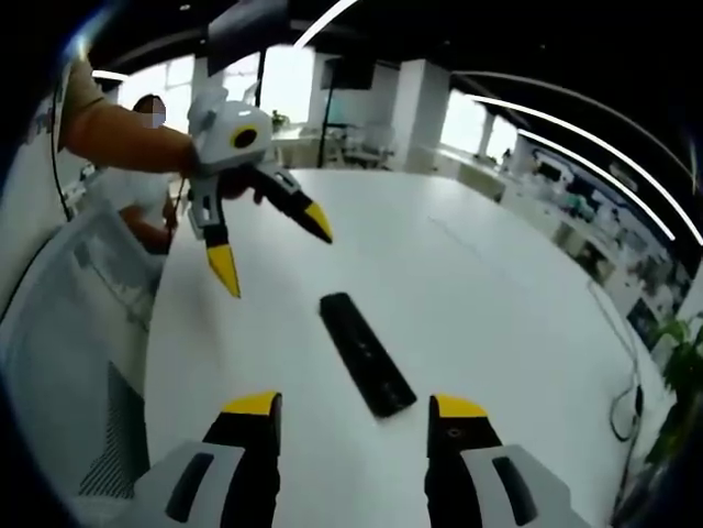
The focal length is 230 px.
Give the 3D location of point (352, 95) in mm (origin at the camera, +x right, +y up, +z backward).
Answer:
(-13, 2742, -2625)

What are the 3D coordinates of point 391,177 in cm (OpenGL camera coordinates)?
(14.4, 38.7, -80.2)

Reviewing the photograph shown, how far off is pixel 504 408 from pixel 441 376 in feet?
0.295

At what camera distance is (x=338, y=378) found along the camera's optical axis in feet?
0.669

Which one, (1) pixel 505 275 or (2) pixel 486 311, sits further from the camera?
(1) pixel 505 275

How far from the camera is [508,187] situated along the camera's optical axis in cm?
205.9

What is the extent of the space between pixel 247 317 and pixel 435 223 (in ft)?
1.488

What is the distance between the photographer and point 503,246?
1.655ft

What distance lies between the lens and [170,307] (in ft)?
0.738

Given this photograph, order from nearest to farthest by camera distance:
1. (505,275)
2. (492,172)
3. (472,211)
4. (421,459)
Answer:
(421,459) < (505,275) < (472,211) < (492,172)

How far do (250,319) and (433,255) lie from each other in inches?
12.42

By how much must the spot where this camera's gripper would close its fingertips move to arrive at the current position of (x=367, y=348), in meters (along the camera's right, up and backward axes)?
(0.003, -0.010, -0.092)

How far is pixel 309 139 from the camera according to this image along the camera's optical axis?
1.773m

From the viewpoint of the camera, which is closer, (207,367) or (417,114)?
(207,367)

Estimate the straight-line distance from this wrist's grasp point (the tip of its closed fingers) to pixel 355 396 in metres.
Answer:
0.081

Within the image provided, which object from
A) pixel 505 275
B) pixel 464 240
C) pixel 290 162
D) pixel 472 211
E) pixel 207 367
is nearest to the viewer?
pixel 207 367

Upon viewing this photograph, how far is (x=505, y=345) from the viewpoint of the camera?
25.8cm

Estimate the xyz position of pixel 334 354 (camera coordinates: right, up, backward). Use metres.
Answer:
(-0.018, -0.073, -0.224)

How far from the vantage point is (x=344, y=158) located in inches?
84.31

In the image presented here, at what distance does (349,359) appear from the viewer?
8.50 inches

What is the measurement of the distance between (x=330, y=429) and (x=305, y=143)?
2.151 metres

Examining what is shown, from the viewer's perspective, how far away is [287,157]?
6.096 feet

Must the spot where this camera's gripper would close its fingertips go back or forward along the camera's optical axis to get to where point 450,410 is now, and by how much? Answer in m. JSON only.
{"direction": "back", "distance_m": 0.042}

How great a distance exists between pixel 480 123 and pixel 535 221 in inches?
111.52

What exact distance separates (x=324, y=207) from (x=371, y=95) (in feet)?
11.472

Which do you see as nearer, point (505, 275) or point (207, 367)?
point (207, 367)

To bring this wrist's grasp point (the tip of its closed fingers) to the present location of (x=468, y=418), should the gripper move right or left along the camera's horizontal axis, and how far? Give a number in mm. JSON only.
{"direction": "right", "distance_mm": 39}
